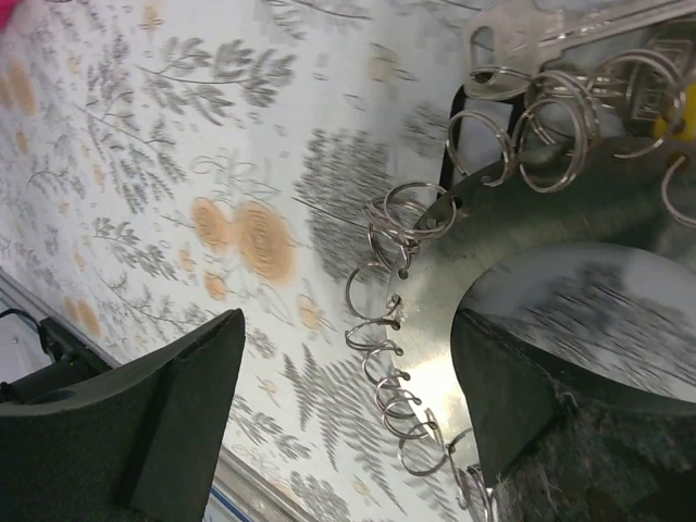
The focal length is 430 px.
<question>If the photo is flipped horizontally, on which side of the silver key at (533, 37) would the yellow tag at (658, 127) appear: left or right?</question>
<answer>left</answer>
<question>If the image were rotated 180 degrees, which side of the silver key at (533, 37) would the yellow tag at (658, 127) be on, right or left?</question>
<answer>left</answer>
